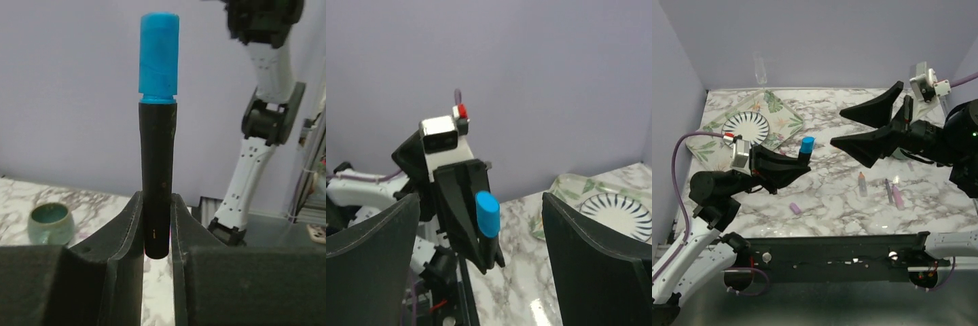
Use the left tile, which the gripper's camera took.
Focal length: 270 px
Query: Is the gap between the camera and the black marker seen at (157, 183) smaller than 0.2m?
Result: Yes
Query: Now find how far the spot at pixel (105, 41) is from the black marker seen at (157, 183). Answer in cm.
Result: 75.0cm
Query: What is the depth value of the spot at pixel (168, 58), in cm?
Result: 10.0cm
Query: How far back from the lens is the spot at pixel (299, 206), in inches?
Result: 32.9in
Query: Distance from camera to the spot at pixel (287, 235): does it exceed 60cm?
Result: Yes
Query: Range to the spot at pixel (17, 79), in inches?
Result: 33.1in
